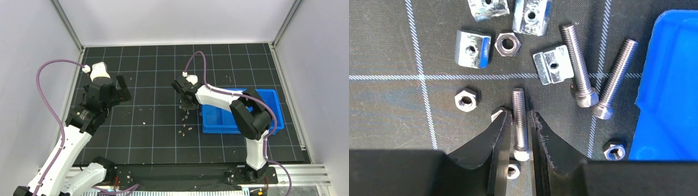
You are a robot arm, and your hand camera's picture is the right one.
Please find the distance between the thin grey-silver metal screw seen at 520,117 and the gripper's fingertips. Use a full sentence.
The gap between the jaw tips and the thin grey-silver metal screw seen at 520,117 is about 0.004 m.
